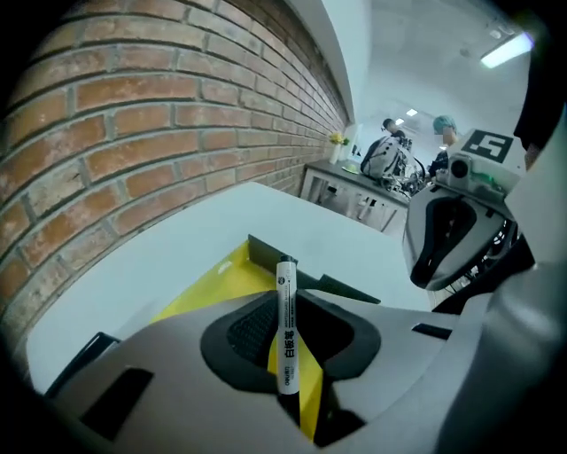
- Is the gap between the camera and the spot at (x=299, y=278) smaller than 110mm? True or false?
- false
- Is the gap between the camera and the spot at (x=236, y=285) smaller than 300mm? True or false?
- true
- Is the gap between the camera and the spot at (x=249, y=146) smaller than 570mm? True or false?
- true
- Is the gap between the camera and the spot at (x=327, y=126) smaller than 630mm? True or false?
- false
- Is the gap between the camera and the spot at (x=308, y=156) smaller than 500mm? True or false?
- false
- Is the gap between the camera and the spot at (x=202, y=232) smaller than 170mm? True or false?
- false
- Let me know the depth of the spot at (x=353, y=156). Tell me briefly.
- 3401mm, roughly.
